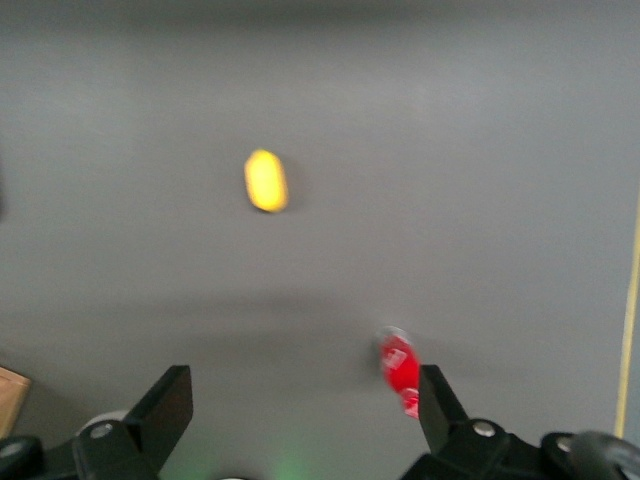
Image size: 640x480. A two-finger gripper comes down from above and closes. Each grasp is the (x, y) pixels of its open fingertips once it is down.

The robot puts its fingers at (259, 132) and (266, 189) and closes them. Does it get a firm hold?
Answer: No

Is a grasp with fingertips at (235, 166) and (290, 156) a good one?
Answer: Yes

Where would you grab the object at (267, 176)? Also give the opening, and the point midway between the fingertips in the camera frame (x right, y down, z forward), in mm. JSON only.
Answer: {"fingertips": [[245, 183], [288, 178]], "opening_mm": 64, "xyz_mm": [-86, -88, 571]}

